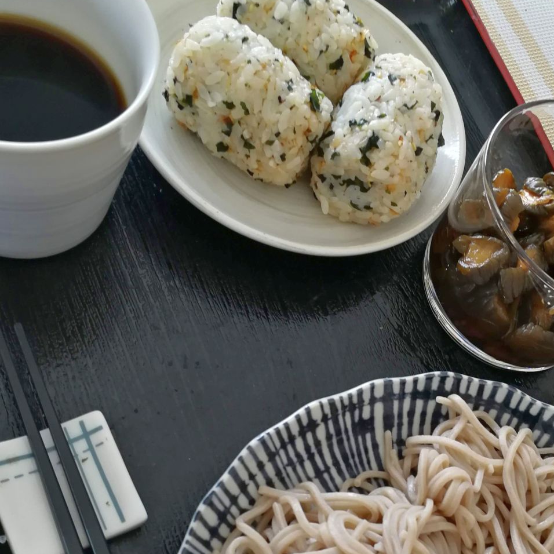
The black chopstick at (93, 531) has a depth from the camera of 0.368m.
